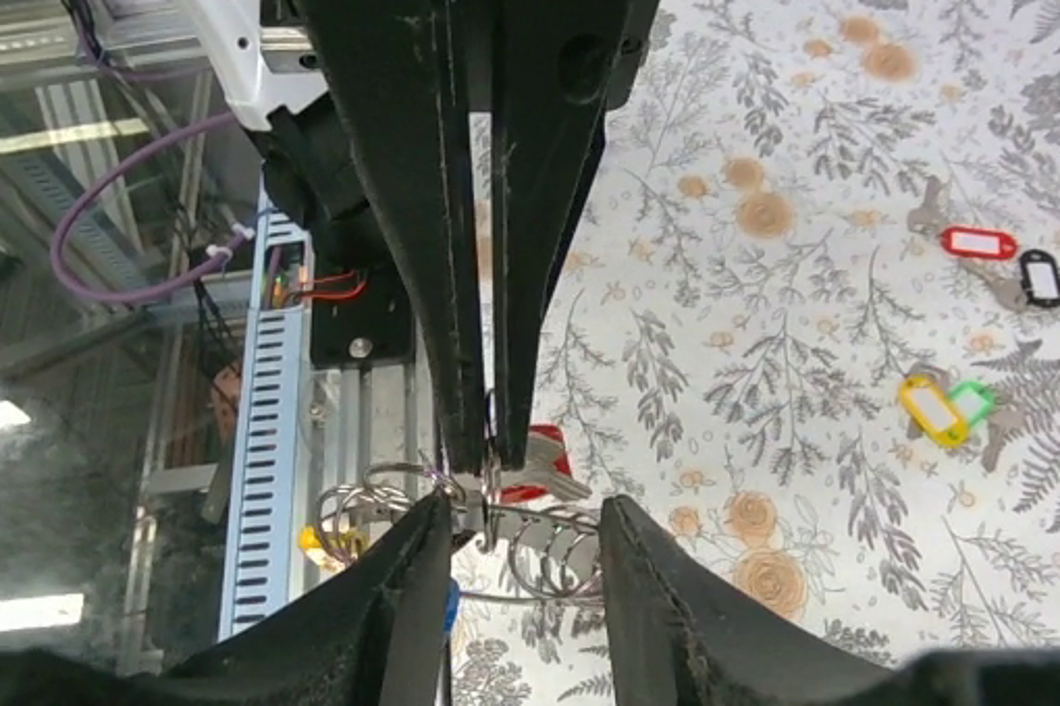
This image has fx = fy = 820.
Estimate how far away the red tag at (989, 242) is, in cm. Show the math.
True size ≈ 4.8 cm
Edges: (942, 242), (1015, 242)
Size in the image = 1015 − 942 = 73 px
Distance from the camera = focal length × true size ÷ size in the image = 820 × 4.8 ÷ 73 = 53.9 cm
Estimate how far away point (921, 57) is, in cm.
62.2
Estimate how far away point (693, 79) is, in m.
0.631
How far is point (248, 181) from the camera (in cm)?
62.7
